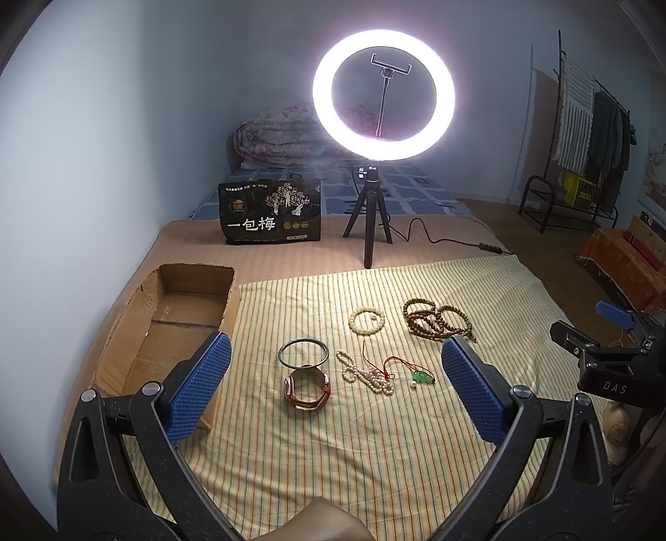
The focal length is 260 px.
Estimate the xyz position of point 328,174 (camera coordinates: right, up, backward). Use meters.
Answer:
(-0.025, 0.394, -1.097)

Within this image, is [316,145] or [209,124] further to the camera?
[316,145]

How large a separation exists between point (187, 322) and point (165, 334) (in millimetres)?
44

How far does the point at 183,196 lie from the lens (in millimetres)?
718

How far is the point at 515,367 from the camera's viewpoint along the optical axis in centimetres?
30.8

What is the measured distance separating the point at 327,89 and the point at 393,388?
19.40 inches

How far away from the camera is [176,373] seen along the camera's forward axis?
7.2 cm

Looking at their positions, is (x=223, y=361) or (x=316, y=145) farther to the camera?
(x=316, y=145)

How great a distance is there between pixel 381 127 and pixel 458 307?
0.357 m

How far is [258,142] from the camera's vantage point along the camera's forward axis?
3.550 feet

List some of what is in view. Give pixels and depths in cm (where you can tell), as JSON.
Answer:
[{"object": "red-strapped watch", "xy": [307, 388], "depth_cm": 30.3}, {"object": "striped yellow cloth", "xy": [333, 457], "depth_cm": 22.7}, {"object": "ring lamp tripod", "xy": [367, 224]}]

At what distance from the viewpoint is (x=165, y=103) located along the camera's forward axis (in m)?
0.509

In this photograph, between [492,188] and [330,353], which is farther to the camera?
[492,188]

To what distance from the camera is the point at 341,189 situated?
944mm

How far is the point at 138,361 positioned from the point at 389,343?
390mm

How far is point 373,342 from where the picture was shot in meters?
0.364

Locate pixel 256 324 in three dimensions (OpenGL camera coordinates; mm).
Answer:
(-123, -97, -387)

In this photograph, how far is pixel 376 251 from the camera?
57.8 cm
